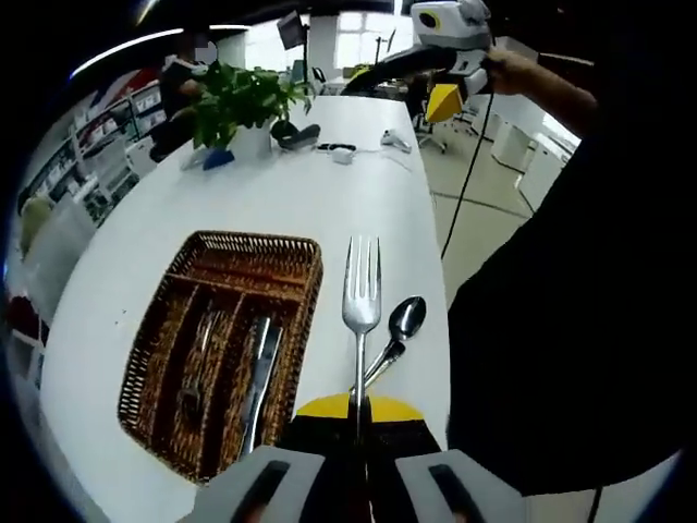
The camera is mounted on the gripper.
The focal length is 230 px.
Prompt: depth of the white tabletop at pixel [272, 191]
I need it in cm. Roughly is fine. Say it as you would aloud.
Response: forty-seven centimetres

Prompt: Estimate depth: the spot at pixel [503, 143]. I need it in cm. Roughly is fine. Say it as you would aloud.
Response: two hundred twenty-four centimetres

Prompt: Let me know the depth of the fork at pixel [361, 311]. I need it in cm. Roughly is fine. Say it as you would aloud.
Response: fourteen centimetres

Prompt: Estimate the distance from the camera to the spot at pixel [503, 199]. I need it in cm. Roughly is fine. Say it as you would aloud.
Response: one hundred eighty-nine centimetres

